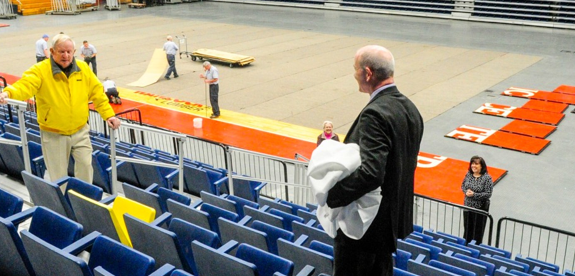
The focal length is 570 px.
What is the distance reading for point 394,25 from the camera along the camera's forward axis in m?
32.7

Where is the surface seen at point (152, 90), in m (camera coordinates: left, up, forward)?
(4.78, 1.68, 20.22)

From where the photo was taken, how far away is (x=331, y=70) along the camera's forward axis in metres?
22.8

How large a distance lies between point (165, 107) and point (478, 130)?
31.1 ft

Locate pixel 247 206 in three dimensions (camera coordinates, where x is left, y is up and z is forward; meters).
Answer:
(0.46, -0.78, 6.61)

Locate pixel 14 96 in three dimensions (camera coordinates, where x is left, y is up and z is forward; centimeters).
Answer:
(264, 40, 553)

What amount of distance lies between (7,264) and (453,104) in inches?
631

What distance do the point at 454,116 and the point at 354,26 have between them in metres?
16.7

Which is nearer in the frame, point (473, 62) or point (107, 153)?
point (107, 153)

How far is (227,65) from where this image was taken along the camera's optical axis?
2395cm

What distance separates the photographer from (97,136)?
11.8 metres

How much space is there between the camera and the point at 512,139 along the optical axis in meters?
15.0

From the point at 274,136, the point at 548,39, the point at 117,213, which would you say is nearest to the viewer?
the point at 117,213

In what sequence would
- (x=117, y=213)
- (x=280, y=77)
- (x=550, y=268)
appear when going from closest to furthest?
(x=117, y=213) → (x=550, y=268) → (x=280, y=77)

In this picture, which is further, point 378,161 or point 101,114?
point 101,114

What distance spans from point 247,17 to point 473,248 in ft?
100

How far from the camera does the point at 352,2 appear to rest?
3946 cm

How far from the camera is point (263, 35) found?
30280 mm

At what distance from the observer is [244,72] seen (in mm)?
22805

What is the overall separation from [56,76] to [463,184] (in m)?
6.52

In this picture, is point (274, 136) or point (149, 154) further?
point (274, 136)

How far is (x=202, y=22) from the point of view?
34775 mm

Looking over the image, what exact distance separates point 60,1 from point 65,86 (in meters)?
37.6
